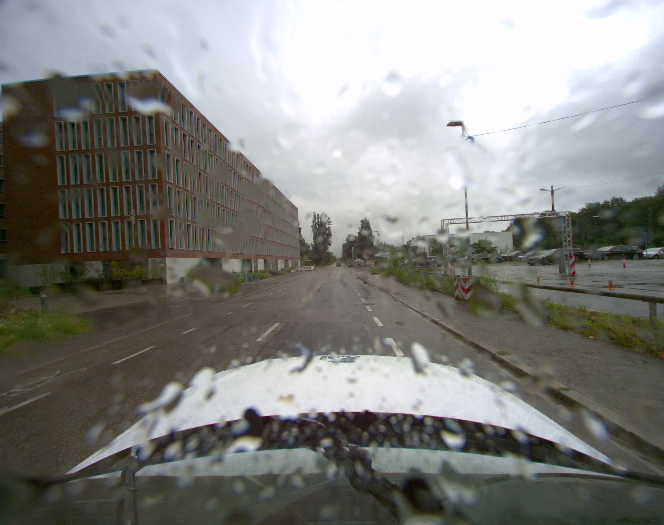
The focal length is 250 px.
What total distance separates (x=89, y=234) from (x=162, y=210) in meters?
8.10

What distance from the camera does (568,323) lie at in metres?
4.96

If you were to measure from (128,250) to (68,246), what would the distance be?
7.18 metres

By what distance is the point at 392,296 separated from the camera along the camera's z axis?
11.7 metres

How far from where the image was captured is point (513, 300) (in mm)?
6314

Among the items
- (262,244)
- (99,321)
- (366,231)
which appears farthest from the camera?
(366,231)

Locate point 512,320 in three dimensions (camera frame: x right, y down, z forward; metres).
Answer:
(4.17, 1.38, 5.89)

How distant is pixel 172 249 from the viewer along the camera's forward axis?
2544cm

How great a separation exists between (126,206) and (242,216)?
1830 centimetres

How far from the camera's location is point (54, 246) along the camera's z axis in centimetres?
2508

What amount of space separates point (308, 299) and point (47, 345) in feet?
26.5

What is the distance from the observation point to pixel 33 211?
83.0ft

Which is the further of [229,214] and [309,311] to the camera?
[229,214]

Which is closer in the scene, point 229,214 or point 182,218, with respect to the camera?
point 182,218

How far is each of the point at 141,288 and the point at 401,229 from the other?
2411 cm

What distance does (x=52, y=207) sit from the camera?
82.5ft

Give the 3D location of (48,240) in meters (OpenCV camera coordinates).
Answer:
(-29.21, -2.07, 25.17)

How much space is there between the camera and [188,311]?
10.2 metres

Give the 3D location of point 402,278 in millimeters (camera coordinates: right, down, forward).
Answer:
(4732, 1195, 17772)

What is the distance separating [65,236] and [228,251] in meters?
16.4

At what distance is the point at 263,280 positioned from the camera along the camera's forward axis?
103 ft

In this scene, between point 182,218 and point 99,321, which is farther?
point 182,218

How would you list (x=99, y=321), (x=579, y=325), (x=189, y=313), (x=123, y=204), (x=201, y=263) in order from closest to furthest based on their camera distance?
(x=579, y=325) < (x=99, y=321) < (x=189, y=313) < (x=123, y=204) < (x=201, y=263)
